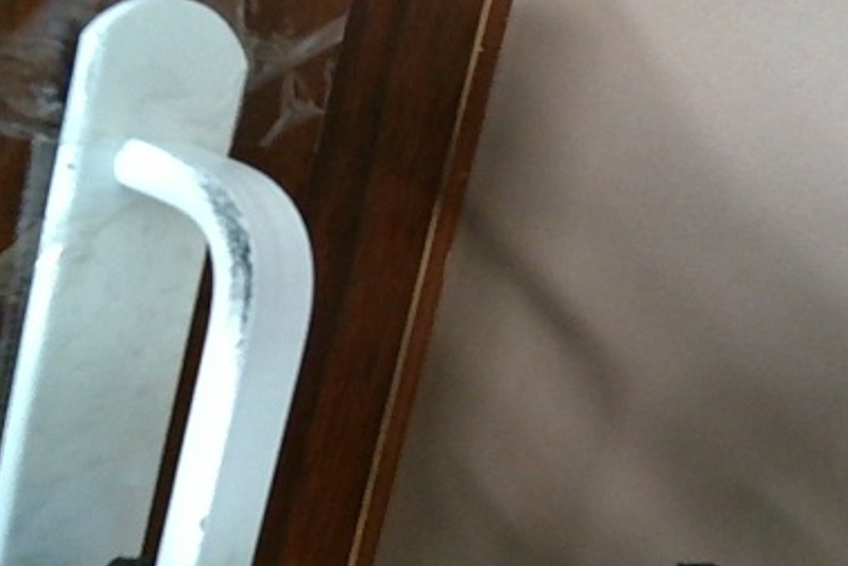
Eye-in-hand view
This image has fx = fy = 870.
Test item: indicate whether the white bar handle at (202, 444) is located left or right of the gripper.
left

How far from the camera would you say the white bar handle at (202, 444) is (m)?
around 0.130 metres

